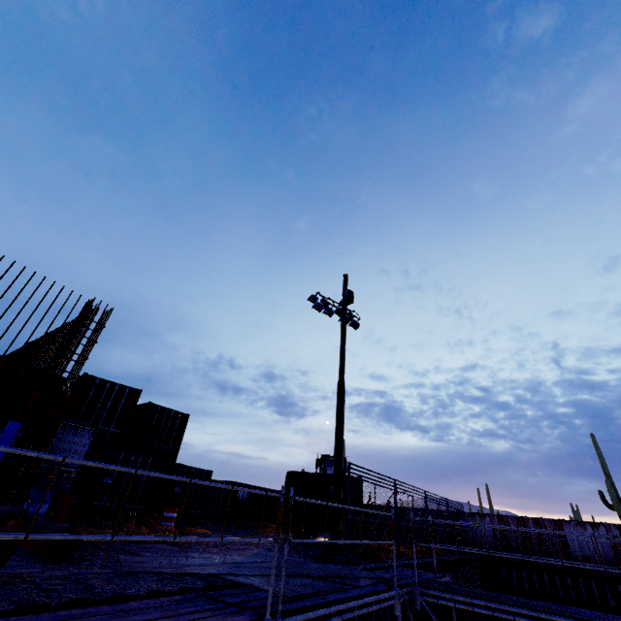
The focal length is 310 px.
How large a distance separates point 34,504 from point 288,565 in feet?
22.7

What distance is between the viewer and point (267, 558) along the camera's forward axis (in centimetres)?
818

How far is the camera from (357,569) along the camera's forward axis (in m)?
7.88

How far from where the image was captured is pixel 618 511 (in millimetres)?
25172

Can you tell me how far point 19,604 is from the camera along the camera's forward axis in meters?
3.36

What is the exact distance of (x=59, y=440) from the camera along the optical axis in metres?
9.79

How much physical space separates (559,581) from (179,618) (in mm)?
22473

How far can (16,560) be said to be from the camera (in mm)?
5121

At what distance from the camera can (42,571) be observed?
4.64 m

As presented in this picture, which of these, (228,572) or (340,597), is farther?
(228,572)

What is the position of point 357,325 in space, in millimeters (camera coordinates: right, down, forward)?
(2326, 743, 15344)

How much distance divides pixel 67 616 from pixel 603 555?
26289 mm

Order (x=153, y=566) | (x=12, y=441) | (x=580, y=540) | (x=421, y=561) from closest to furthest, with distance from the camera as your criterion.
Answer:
(x=12, y=441) < (x=153, y=566) < (x=421, y=561) < (x=580, y=540)

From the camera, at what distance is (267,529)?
1923 cm

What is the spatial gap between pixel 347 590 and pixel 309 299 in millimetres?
10984

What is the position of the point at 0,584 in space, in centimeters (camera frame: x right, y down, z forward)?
(-385, 341, 386)

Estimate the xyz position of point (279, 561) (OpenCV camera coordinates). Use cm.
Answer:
(-78, 641, 793)

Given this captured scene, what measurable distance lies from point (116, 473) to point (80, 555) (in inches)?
293

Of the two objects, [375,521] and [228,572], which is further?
[375,521]

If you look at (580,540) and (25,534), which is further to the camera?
(580,540)

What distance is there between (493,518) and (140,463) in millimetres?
22472

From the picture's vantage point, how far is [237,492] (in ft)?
70.8

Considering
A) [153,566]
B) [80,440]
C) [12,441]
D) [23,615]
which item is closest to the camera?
[23,615]
